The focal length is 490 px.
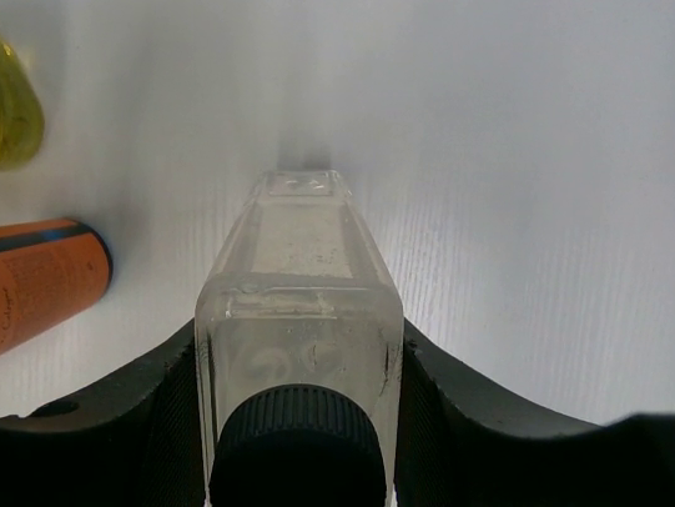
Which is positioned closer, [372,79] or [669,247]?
[372,79]

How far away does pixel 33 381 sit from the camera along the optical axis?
11.55 inches

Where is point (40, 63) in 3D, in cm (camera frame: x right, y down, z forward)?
(-17.0, -10.9, 26.7)

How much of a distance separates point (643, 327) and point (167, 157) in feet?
0.995

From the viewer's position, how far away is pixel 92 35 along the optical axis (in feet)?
0.873

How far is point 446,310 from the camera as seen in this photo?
298 millimetres

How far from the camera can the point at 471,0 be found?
27.4cm

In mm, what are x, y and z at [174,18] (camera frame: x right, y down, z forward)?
(-92, -132, 267)

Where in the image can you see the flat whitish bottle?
[298,281]

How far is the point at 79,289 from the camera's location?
241 mm

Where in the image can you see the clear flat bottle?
[298, 256]

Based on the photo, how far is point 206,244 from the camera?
285 mm

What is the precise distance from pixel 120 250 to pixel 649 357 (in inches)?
12.95

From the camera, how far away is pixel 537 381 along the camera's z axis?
308 millimetres

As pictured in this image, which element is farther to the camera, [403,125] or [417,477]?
[403,125]

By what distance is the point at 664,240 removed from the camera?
0.980ft

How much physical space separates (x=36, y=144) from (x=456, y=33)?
0.807ft

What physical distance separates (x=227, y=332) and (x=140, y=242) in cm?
20.3

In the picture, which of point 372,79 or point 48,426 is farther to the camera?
point 372,79
